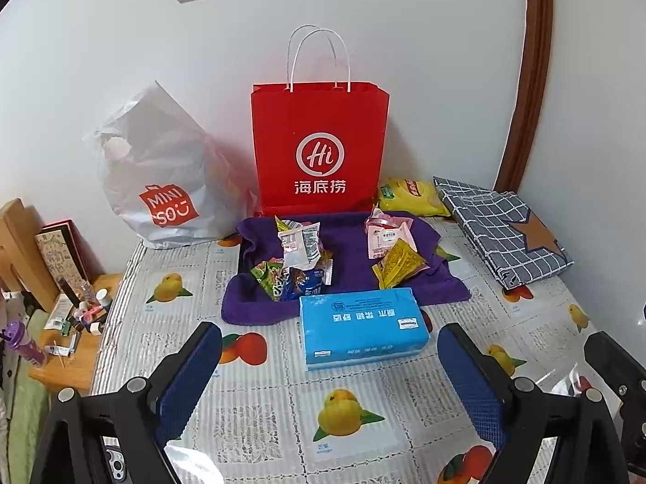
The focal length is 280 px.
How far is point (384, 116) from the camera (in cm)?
43.5
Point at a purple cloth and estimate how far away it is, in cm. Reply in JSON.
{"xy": [349, 250], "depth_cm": 51.4}
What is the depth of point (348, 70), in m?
0.495
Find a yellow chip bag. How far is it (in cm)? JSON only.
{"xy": [409, 197], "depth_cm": 59.5}
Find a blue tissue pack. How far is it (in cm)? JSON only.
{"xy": [363, 328], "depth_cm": 32.6}
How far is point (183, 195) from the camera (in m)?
0.432
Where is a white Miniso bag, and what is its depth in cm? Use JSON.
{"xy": [165, 185], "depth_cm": 39.6}
